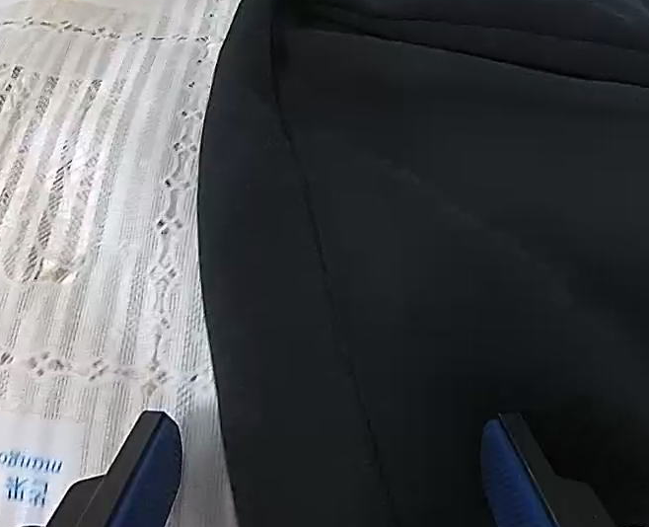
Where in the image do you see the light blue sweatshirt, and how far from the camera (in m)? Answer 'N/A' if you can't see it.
N/A

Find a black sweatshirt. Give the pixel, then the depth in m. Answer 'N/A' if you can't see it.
(636, 214), 0.154m

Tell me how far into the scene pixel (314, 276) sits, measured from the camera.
~0.137m.

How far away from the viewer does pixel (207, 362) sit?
~0.128m.

